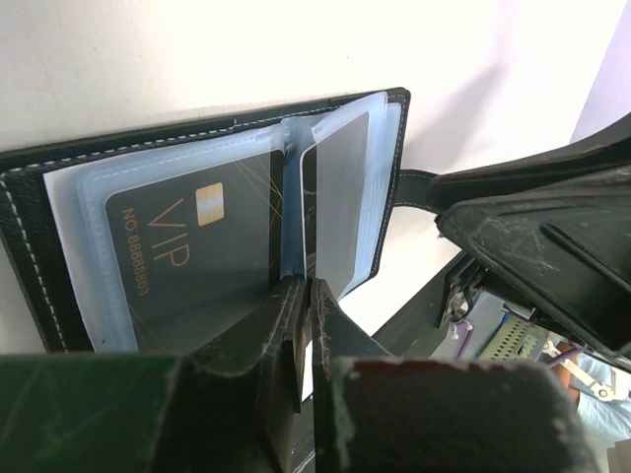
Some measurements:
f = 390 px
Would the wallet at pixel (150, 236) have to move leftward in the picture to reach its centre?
no
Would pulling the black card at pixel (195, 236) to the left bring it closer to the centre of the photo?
no
